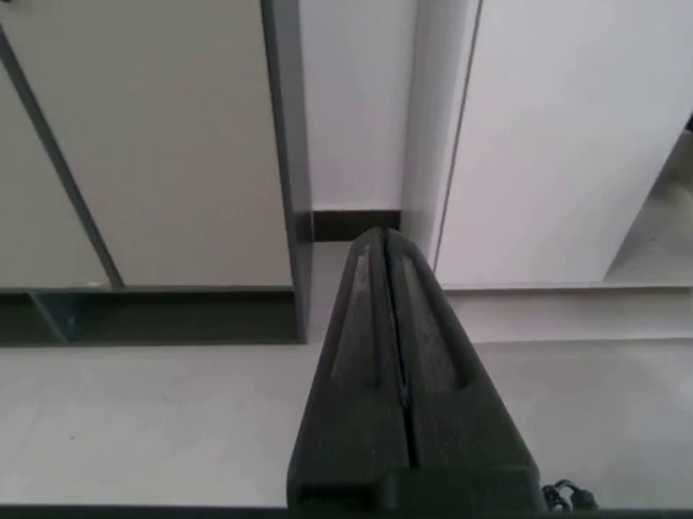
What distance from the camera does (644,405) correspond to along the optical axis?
79.8 centimetres

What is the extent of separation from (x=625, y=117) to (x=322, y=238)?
0.640 m

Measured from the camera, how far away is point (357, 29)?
76.7 cm

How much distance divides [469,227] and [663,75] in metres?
0.282

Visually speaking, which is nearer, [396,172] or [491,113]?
[491,113]

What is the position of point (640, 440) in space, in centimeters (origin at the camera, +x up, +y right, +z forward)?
(-29.5, 47.7, 75.7)

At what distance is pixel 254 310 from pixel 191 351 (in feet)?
0.437

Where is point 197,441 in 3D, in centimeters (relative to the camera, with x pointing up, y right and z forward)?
(-28.9, -23.6, 73.6)

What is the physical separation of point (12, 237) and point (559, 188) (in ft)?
2.473

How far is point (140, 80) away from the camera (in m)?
0.504

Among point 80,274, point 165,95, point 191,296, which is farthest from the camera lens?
point 191,296

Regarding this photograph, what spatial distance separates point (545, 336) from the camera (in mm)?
861

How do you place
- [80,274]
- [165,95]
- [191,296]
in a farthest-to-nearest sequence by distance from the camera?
[191,296]
[80,274]
[165,95]

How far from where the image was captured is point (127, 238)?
0.658 metres

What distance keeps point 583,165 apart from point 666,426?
0.487 m

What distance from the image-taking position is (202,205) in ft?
2.041

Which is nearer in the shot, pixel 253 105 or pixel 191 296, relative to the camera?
pixel 253 105

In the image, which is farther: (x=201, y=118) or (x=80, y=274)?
(x=80, y=274)

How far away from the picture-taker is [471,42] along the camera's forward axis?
1.652 feet

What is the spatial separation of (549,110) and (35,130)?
597 mm

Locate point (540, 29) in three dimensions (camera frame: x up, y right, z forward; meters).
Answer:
(0.238, 0.201, 0.489)

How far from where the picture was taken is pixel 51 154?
0.562m

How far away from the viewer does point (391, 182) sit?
963 millimetres
